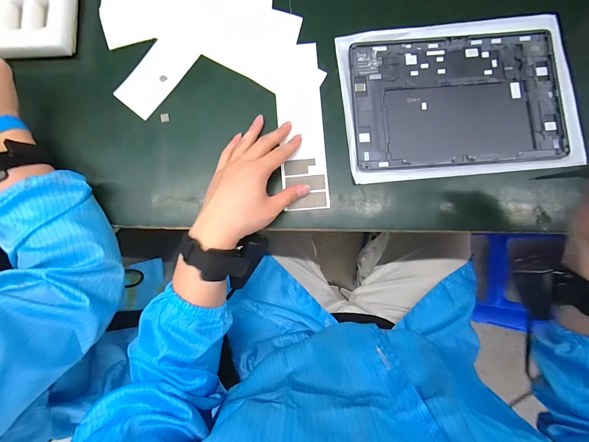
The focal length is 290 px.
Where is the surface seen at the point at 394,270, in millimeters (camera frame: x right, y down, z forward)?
(194, 96, 551)

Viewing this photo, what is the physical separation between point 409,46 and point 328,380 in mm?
419

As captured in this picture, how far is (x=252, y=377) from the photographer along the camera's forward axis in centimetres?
34.6

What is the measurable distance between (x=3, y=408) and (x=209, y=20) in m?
0.47

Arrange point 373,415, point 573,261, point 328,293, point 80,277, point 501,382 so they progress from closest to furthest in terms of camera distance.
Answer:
1. point 373,415
2. point 573,261
3. point 80,277
4. point 328,293
5. point 501,382

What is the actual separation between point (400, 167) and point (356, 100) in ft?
0.34

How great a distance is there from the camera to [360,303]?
54.3cm

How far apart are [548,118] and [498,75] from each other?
0.08 m

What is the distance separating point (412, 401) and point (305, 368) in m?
0.12

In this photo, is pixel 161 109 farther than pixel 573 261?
Yes

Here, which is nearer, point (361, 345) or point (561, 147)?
point (361, 345)

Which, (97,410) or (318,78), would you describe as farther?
(318,78)

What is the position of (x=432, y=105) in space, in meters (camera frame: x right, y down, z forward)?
(0.177, -0.148, 0.366)

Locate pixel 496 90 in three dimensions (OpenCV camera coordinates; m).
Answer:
(0.260, -0.169, 0.368)

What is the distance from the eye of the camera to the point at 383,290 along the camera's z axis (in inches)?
21.50

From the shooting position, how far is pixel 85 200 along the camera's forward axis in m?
0.34

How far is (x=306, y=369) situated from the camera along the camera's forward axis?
0.33m

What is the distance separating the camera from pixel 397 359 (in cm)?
28.2

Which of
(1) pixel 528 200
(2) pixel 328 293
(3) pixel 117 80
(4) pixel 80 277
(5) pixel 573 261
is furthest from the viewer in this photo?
(2) pixel 328 293

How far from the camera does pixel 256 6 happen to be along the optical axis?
386 mm

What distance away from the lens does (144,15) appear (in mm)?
389

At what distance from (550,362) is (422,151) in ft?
0.88

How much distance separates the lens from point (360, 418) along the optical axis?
0.753ft
